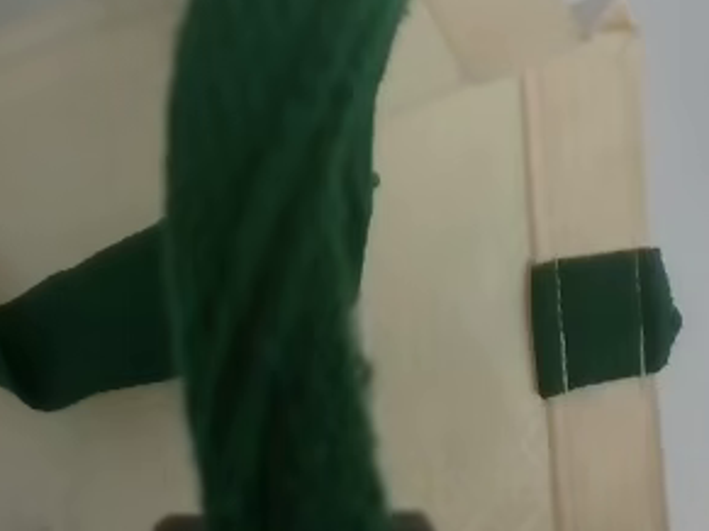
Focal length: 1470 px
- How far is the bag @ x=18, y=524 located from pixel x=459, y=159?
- The distance is about 175 mm.
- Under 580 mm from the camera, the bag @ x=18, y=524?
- yes
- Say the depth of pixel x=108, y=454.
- 426 mm or so.
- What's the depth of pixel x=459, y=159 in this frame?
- Roughly 466 mm from the viewpoint.
